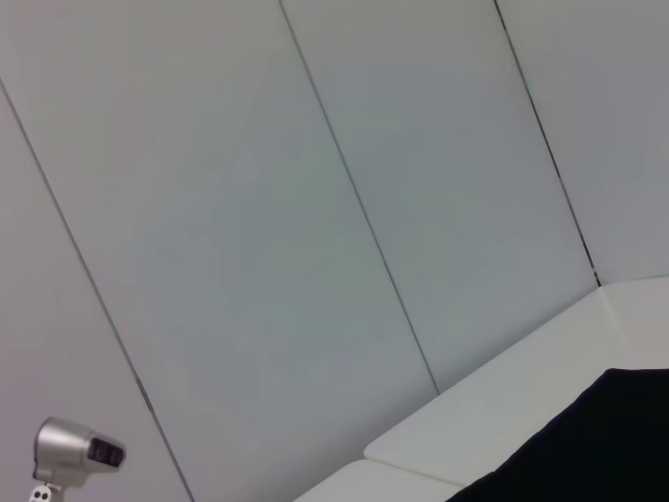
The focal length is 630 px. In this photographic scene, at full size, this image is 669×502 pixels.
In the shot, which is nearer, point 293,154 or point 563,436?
point 563,436

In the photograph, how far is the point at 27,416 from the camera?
75.3 cm

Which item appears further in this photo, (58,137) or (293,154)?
(293,154)

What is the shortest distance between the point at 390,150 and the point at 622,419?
1.735ft

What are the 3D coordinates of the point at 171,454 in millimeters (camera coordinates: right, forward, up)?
(-218, 823, -260)

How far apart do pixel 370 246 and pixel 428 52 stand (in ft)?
1.123

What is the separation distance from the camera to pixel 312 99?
0.950 m

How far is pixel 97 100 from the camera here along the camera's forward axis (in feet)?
2.661

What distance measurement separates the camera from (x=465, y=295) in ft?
3.466

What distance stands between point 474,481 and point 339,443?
11.36 inches

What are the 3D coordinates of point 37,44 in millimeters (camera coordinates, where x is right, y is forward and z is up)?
(-371, 782, 255)

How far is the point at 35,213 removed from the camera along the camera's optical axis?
0.771 meters

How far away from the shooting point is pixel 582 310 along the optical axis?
1.086 metres

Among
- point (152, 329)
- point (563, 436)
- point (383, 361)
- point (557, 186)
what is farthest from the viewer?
point (557, 186)

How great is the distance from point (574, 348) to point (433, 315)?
0.216 m

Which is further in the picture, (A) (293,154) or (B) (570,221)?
(B) (570,221)

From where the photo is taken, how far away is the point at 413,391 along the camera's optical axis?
3.268 ft

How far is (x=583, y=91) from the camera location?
106.8 centimetres

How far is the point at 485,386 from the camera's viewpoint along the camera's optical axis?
92.5 cm

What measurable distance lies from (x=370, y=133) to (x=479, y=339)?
38.7 centimetres

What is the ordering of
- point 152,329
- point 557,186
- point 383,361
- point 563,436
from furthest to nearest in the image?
point 557,186 → point 383,361 → point 152,329 → point 563,436

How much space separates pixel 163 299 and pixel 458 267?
1.586 feet

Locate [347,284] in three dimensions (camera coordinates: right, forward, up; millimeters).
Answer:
(10, 957, -48)
